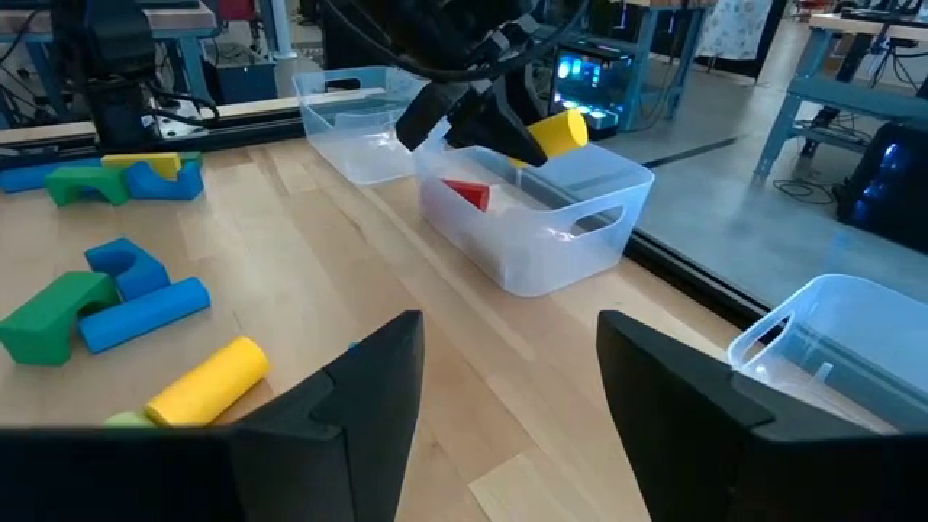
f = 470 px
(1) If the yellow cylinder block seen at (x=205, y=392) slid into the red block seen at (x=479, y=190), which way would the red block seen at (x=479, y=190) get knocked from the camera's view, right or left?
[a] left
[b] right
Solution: b
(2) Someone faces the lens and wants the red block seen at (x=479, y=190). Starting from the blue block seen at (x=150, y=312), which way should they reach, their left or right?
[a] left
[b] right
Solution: a
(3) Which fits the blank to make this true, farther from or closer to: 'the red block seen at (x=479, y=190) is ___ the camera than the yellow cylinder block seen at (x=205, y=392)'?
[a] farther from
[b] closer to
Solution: a
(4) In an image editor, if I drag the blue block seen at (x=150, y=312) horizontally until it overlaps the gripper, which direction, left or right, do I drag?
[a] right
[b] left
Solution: a
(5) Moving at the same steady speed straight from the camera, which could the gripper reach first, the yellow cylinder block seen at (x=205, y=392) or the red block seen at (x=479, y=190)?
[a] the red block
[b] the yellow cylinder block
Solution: b
